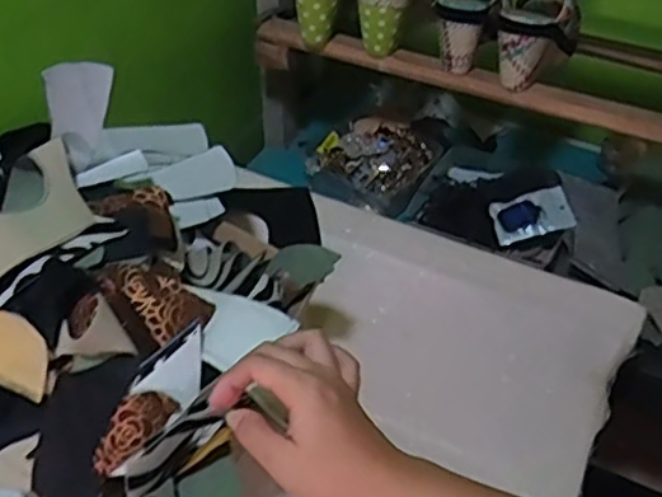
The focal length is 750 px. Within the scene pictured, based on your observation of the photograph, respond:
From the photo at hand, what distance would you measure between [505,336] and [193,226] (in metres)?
0.32

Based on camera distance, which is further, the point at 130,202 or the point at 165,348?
the point at 130,202

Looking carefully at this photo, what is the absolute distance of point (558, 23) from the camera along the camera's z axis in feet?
2.77

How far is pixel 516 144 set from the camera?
124.6cm

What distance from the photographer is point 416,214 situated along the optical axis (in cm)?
101.1

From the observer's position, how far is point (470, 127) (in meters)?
1.26

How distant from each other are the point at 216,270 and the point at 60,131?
0.591 feet

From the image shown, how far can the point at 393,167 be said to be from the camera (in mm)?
1061

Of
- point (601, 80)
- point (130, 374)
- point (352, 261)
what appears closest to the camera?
point (130, 374)

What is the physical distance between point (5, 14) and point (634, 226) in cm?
80.7

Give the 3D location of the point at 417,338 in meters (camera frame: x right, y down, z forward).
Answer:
(0.086, 0.089, 0.749)

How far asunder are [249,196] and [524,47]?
0.35m

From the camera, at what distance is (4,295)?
0.56 m

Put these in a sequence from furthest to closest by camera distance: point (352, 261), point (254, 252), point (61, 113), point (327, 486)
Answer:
point (352, 261) > point (254, 252) > point (61, 113) > point (327, 486)

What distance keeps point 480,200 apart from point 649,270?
0.24 metres

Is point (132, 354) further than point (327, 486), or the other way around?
point (132, 354)

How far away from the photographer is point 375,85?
51.70 inches

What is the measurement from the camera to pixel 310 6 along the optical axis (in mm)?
905

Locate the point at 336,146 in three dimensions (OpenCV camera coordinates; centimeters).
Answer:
(0.7, -14.9, 109.4)

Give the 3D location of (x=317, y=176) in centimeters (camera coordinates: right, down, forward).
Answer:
(-2.0, -10.3, 106.7)

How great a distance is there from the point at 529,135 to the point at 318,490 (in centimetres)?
93.5

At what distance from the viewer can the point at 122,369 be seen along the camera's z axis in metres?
0.53

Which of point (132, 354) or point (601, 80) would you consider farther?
point (601, 80)
